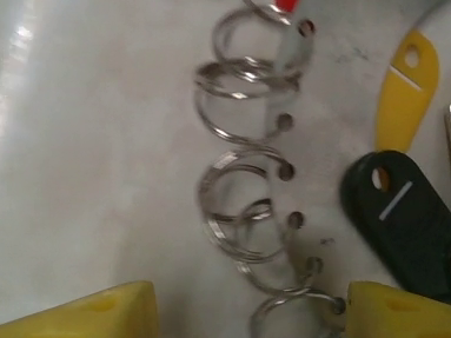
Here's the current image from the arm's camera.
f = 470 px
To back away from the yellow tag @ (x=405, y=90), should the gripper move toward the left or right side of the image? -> left
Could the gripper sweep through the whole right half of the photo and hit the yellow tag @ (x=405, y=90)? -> yes
